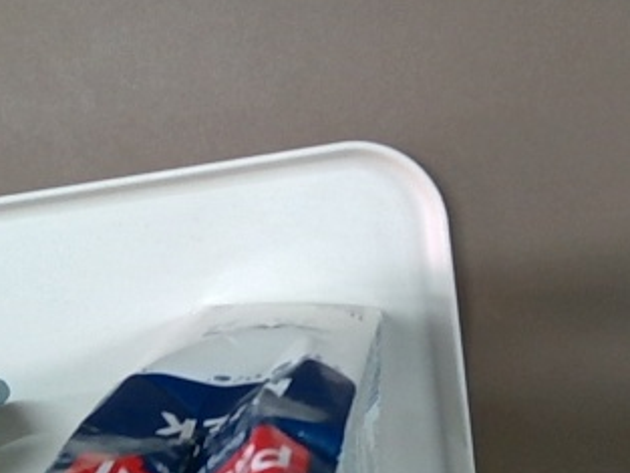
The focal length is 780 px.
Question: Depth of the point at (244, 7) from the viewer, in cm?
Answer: ~30.2 cm

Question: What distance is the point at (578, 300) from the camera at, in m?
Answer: ~0.301 m

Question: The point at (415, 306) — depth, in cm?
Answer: ~30.1 cm

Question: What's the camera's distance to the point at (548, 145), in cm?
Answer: ~29.6 cm

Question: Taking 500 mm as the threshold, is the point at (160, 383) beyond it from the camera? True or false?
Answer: false

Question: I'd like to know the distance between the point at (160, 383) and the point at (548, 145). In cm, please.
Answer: ~17.5 cm

